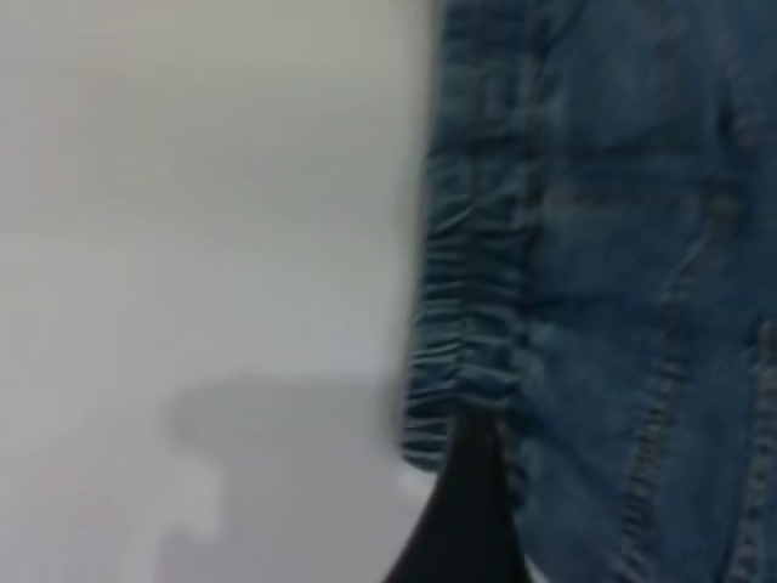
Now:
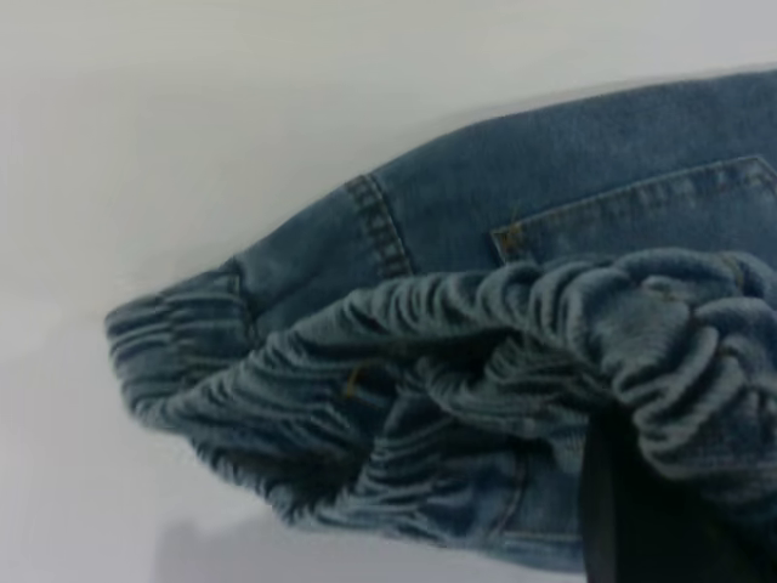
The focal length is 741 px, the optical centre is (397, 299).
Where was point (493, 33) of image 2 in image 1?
out of view
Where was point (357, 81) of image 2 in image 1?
out of view
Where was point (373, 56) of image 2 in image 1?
out of view
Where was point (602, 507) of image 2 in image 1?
on the gripper
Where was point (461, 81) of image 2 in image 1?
out of view
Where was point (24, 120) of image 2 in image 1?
out of view
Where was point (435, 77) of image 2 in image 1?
out of view
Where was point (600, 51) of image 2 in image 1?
out of view
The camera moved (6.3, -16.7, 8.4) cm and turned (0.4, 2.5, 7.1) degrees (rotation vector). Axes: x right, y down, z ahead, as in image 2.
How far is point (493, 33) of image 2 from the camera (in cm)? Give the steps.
In image 1: out of view, so can't triangulate
Estimated depth ≈ 29.2 cm
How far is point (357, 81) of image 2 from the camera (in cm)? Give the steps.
In image 1: out of view, so can't triangulate
Estimated depth ≈ 27.9 cm
